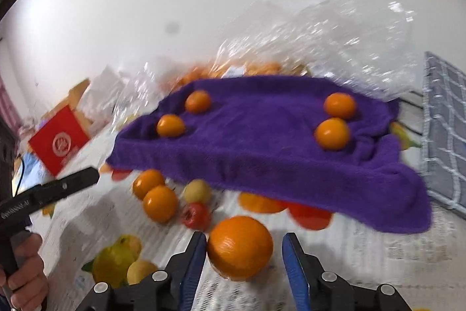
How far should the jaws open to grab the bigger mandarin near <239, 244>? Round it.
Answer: A grasp on the bigger mandarin near <239, 244> requires a jaw opening of about 0.04 m.
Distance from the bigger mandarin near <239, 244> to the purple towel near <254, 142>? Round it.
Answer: The straight-line distance between the purple towel near <254, 142> and the bigger mandarin near <239, 244> is 0.15 m.
